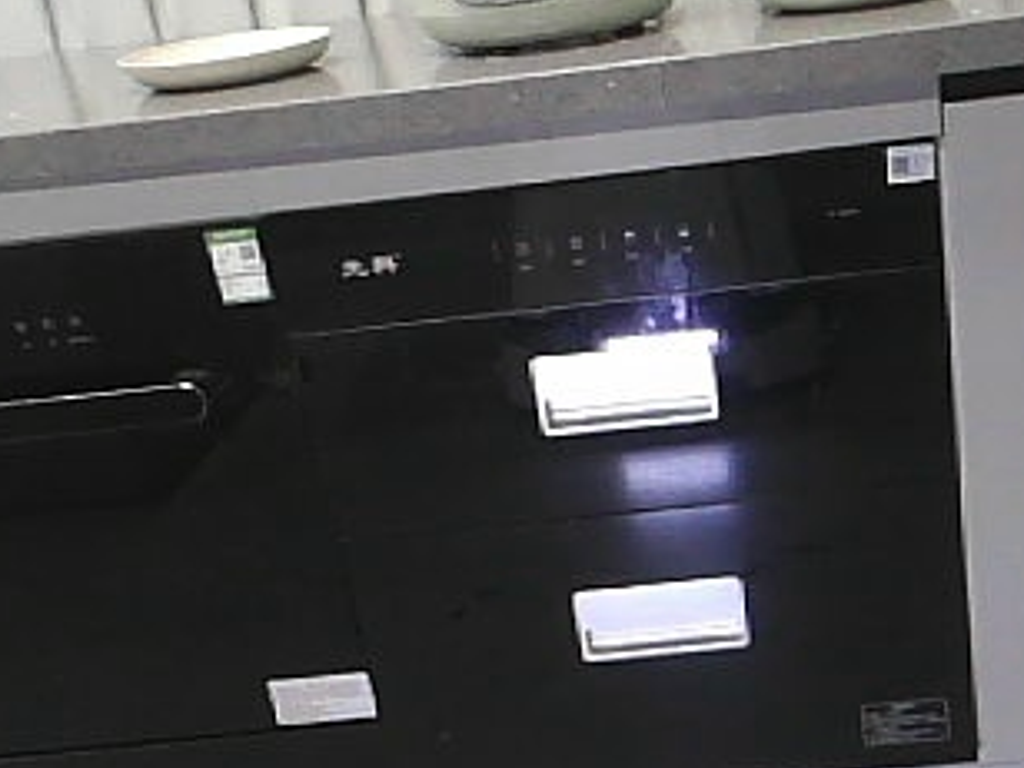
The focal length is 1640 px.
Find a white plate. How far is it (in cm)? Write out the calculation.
Pixel: (257, 54)
Edges: (129, 72), (326, 46)
Span in pixels = √((326 - 129)² + (72 - 46)²) = 199 px
Real span ≈ 17.5 cm
Distance = focal length × real span / span in pixels = 1640 × 17.5 / 199 = 144.2 cm
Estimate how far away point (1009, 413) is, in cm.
148.0
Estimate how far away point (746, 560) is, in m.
1.555
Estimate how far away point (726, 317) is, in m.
1.448
